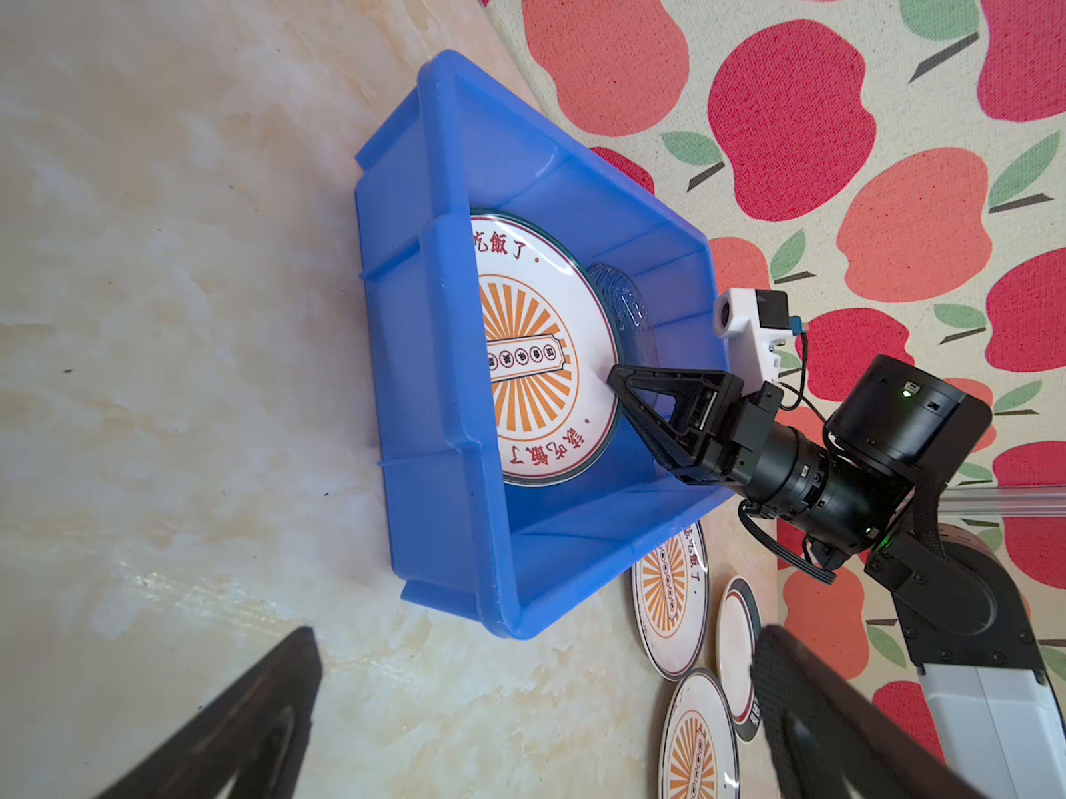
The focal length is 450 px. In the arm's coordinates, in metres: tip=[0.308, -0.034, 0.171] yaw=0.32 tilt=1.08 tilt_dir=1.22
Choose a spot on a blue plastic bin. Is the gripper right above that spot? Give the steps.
Blue plastic bin: pixel (502, 553)
Spot straight below the gripper: (251, 594)
Gap right in the image ~ 0.053 m
Gap up in the image ~ 0.015 m
Image right, in the arm's axes = (cos(yaw), sin(yaw)) = (cos(0.32), sin(0.32)) = (0.949, 0.315)
Image up, in the arm's axes = (-sin(yaw), cos(yaw)) = (-0.315, 0.949)
Move = gap right * image right + gap up * image up = 0.053 * (0.949, 0.315) + 0.015 * (-0.315, 0.949) = (0.046, 0.031) m
Target = tip + move = (0.308, -0.034) + (0.046, 0.031) = (0.354, -0.003) m
Distance to move = sqrt(0.046**2 + 0.031**2) = 0.055 m
Lined up (within 0.02 m)? 0.055 >= 0.02, so no
